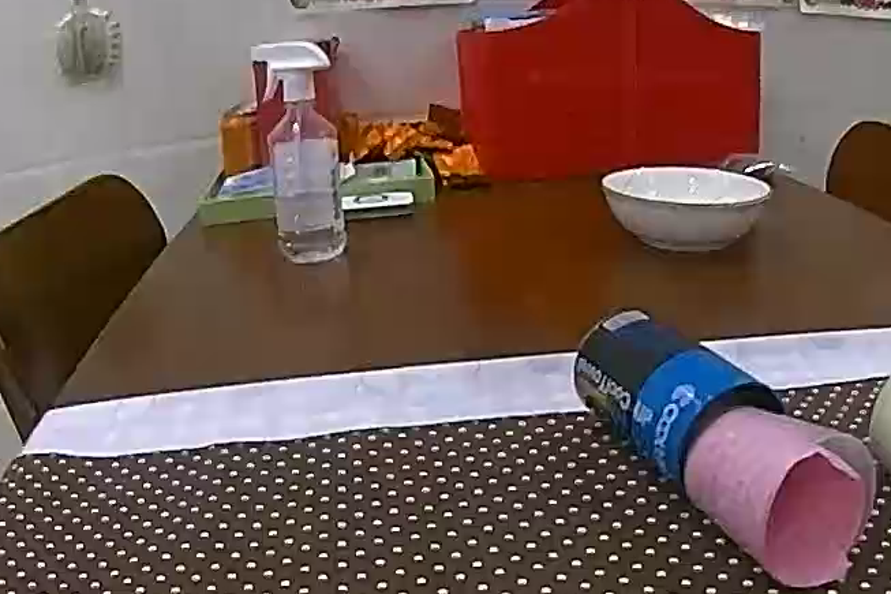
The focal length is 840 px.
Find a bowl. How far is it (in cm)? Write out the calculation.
Location: (682, 205)
Edge pixels: (610, 209), (762, 209)
Apparent span = 762 - 610 = 152 px
True span ~ 14.5 cm
Distance = focal length * true span / apparent span = 840 * 14.5 / 152 = 80.1 cm
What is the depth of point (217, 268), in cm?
78.7
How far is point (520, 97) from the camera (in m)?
1.051
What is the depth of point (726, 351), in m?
0.564
